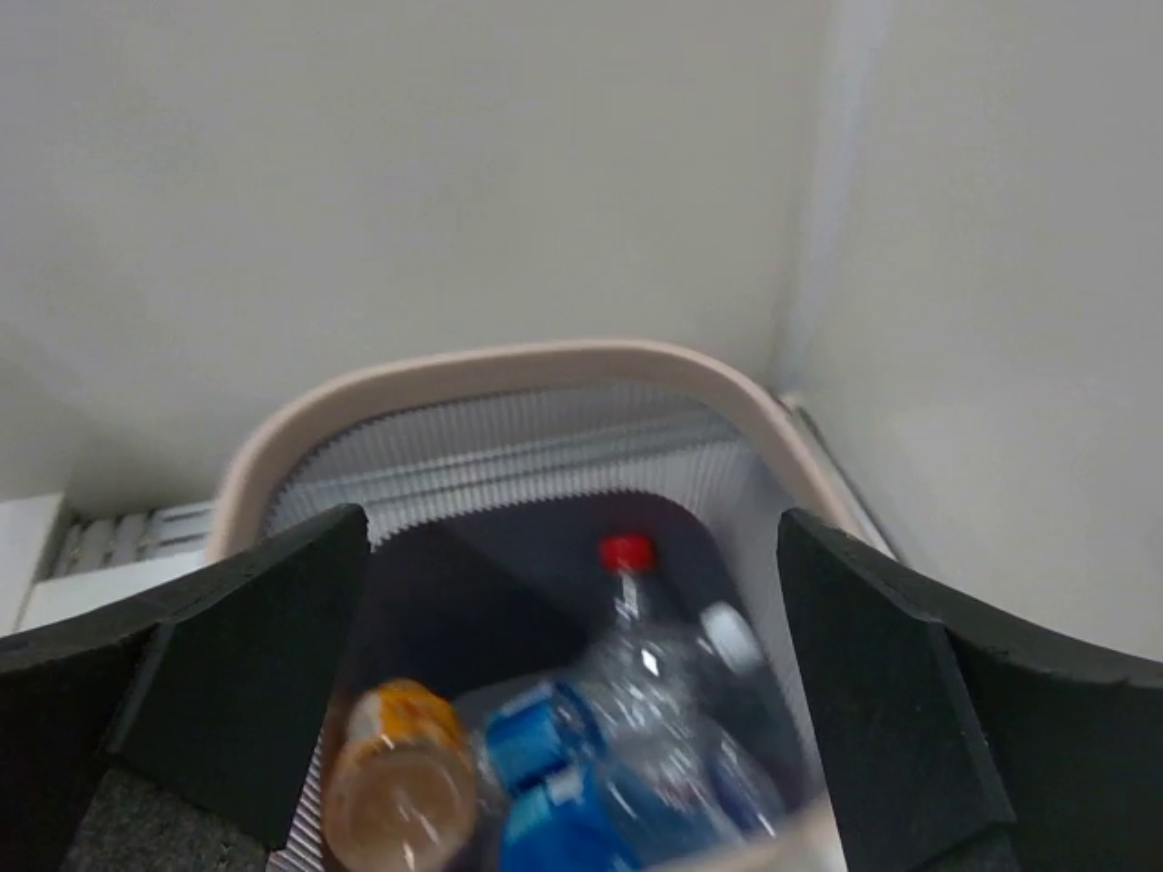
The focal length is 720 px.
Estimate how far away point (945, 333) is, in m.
0.537
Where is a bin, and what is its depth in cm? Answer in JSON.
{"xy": [442, 436], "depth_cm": 37.4}
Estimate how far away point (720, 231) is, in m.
0.666
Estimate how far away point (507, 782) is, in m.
0.359
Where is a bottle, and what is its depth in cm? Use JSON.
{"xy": [402, 789], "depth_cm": 26.3}
